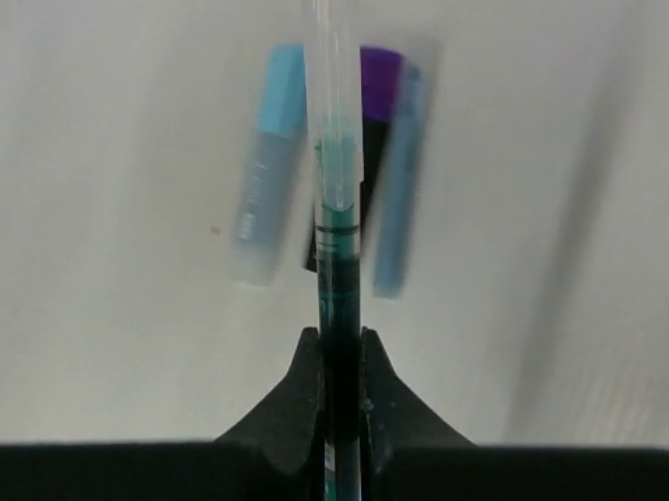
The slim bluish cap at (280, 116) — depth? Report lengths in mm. 258 mm, roughly.
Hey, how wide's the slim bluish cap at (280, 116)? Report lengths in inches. Close to 0.8 in.
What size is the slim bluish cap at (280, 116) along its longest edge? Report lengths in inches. My estimate is 1.7 in.
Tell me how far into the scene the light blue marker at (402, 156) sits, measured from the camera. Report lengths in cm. It's about 24.5 cm away.
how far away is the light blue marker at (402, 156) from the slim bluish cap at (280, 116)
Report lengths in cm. About 6.2 cm.
